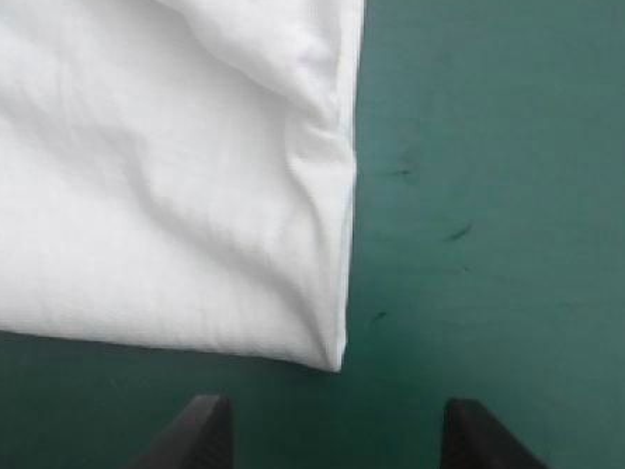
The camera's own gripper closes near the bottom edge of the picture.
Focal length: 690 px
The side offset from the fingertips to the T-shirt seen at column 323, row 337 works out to 0.003 meters left.
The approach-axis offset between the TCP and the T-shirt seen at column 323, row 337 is 0.059 meters.
